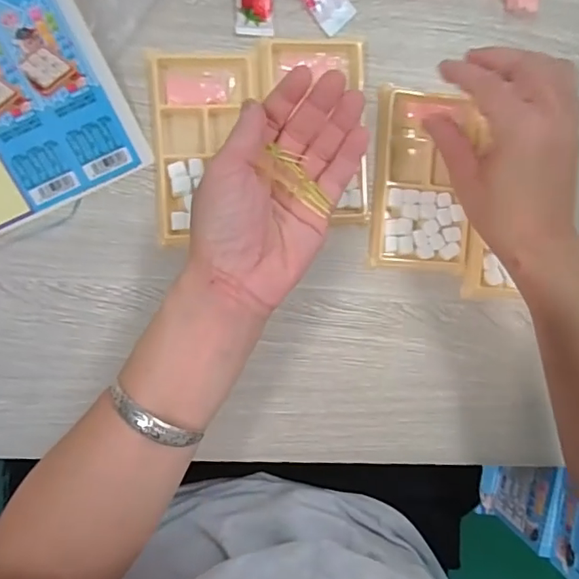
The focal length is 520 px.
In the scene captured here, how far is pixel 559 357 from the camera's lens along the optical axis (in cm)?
33.1

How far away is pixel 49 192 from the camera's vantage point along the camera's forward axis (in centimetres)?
37.2

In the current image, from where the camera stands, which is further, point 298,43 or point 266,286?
point 298,43

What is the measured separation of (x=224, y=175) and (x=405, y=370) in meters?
0.224

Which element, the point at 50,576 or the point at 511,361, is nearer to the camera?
the point at 50,576

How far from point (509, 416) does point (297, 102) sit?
0.301 m

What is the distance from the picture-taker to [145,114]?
0.379 m

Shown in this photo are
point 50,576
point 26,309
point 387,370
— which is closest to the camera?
point 50,576

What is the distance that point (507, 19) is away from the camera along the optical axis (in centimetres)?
40.6

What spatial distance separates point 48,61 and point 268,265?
219 millimetres

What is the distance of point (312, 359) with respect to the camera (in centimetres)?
40.4

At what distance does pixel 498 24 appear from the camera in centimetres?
40.7

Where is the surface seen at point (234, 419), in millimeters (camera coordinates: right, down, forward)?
(-42, 98, 395)

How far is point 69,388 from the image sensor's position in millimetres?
381

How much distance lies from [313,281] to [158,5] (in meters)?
0.226

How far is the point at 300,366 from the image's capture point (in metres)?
0.402

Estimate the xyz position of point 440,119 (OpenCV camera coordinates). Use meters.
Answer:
(0.101, -0.113, 0.349)

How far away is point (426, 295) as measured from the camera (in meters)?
0.411

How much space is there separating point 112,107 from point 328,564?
325mm

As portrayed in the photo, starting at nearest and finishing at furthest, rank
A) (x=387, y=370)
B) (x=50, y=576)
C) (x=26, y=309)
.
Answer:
(x=50, y=576)
(x=26, y=309)
(x=387, y=370)

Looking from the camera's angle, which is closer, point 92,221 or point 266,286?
point 266,286

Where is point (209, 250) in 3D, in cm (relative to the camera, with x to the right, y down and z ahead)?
(-4.1, -2.0, 27.1)

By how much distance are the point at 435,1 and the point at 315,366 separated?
291mm
